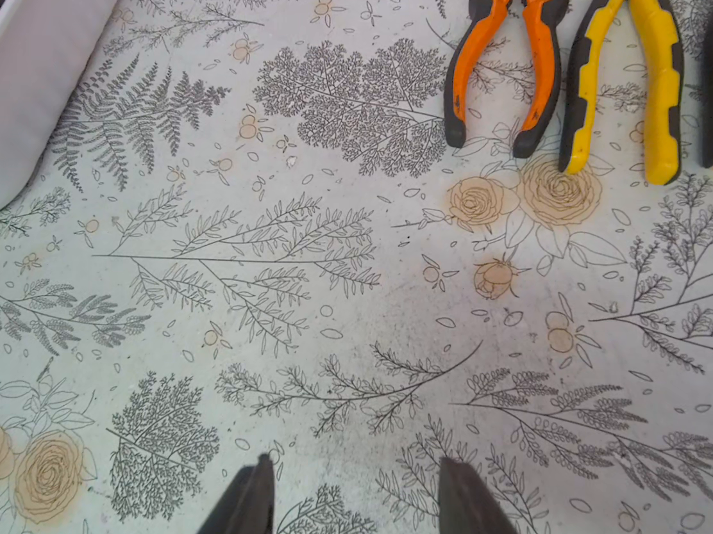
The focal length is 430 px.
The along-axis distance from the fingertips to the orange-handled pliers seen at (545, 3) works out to 0.204 m.
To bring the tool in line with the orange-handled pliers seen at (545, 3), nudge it right.
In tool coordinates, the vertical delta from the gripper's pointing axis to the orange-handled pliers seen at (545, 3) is 0.094 m up.
